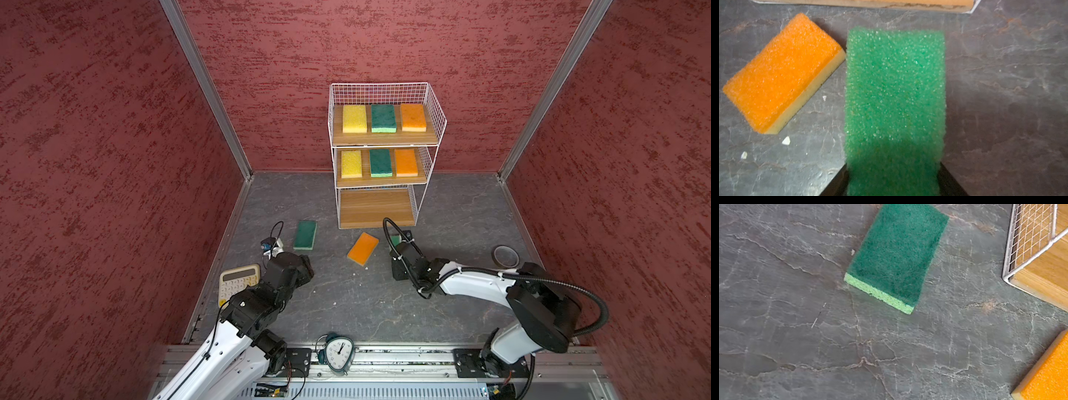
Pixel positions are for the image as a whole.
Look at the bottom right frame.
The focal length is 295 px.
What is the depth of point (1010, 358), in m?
0.324
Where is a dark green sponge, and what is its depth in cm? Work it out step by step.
Location: (898, 248)
Edges: (868, 231), (930, 264)
Apparent size = sqrt((930 - 868)^2 + (264 - 231)^2) = 70 px
True size ≈ 6.7 cm
Distance from the camera = focal length * true size / apparent size = 295 * 6.7 / 70 = 28.2 cm
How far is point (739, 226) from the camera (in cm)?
25.5
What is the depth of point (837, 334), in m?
0.259
